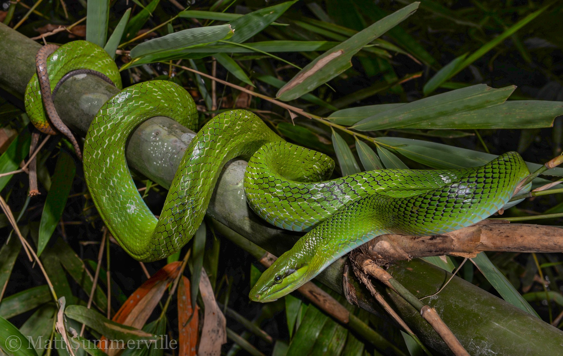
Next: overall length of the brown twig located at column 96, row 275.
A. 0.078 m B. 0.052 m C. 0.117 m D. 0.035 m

C

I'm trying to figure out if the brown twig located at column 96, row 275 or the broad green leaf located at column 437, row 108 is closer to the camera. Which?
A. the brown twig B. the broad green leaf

B

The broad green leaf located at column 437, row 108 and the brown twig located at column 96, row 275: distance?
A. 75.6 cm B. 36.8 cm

B

